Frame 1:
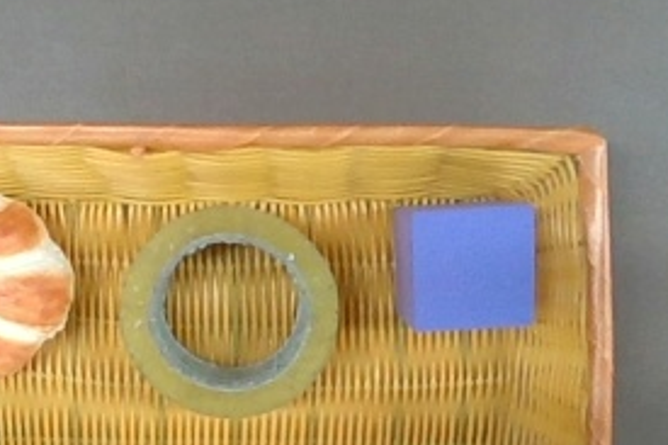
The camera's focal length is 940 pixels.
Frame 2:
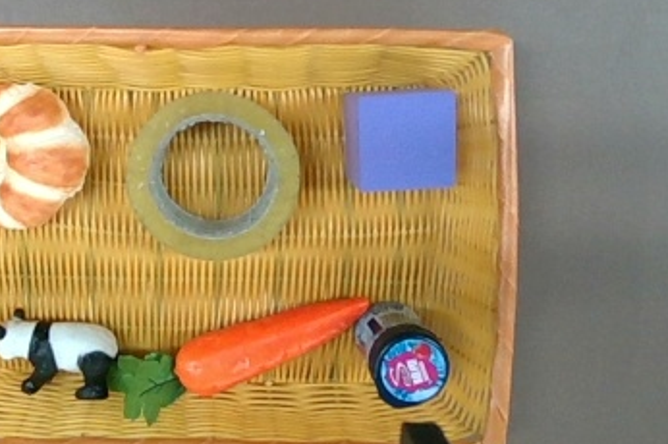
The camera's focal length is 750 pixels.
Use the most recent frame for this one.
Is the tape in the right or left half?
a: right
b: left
b: left
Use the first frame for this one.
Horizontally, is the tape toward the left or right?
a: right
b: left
b: left
